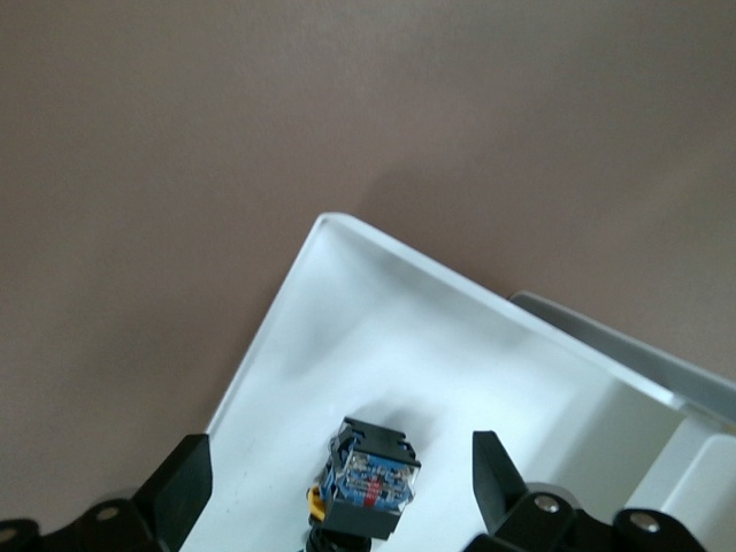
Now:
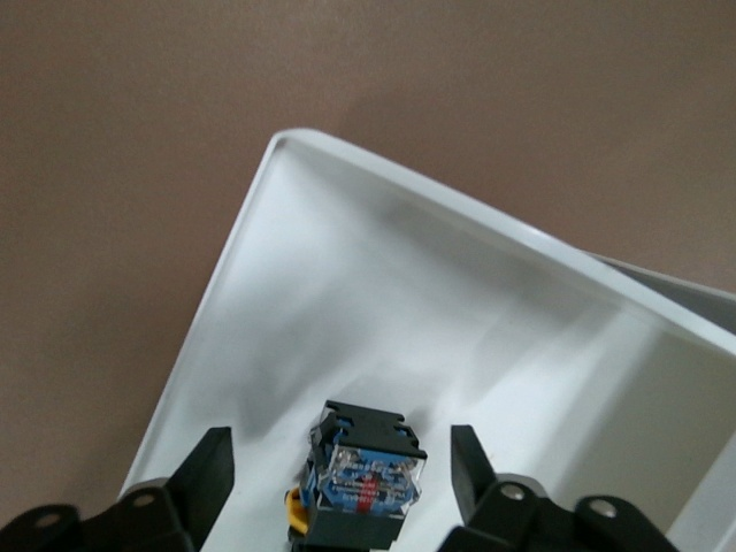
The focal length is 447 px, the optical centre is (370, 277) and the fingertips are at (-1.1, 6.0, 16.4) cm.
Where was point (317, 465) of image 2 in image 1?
[335, 466]
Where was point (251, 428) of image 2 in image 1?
[282, 436]
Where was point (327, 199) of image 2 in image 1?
[355, 262]
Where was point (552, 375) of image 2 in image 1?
[534, 407]
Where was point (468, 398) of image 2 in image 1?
[459, 423]
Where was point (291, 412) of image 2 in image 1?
[316, 425]
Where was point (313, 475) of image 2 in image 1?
[331, 475]
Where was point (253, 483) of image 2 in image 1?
[281, 480]
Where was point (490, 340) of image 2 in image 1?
[478, 379]
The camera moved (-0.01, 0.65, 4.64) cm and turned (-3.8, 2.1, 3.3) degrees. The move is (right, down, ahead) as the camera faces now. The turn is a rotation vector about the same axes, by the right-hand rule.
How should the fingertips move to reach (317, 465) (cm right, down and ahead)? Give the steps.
Match in image 1: (335, 466)
Lens distortion: small
Without the rotation = (335, 466) rotated by (3.8, -2.1, -3.3) degrees = (329, 435)
Parallax in y = 435 - 465 = -30 px
Pixels from centre = 435 - 277 = 158 px
Depth = (focal length * move down - pixels from centre * move ahead) / parallax = (447 * 0.65 - 158 * 4.64) / (-30) = (290.55 - 733.12) / (-30) = -442.57 / (-30) = 14.8 cm
Right of the camera = (x - centre x) * depth / focal length = (317 - 370) * 14.8 / 447 = -1.8 cm
Down from the camera = (y - centre y) * depth / focal length = (465 - 277) * 14.8 / 447 = 6.2 cm
From the fingertips = (right, down, depth) - fingertips = (-1.8, 6.2, 14.8) - (-1.1, 6.0, 16.4) = (-0.7, 0.2, -1.6) cm
Would the fingertips close on that exact spot? yes
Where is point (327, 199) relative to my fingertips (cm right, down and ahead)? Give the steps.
Match in image 1: (355, 262)
Lens distortion: small
Without the rotation = (355, 262) rotated by (3.8, -2.1, -3.3) degrees = (337, 234)
Parallax in y = 234 - 199 = 35 px
Pixels from centre = 234 - 277 = -43 px
Depth = (focal length * move down - pixels from centre * move ahead) / parallax = (447 * 0.65 - (-43) * 4.64) / 35 = (290.55 - (-199.52)) / 35 = 490.07 / 35 = 14.0 cm
Right of the camera = (x - centre x) * depth / focal length = (327 - 370) * 14.0 / 447 = -1.3 cm
Down from the camera = (y - centre y) * depth / focal length = (199 - 277) * 14.0 / 447 = -2.4 cm
From the fingertips = (right, down, depth) - fingertips = (-1.3, -2.4, 14.0) - (-1.1, 6.0, 16.4) = (-0.2, -8.4, -2.4) cm
Would the fingertips close on that exact spot? no
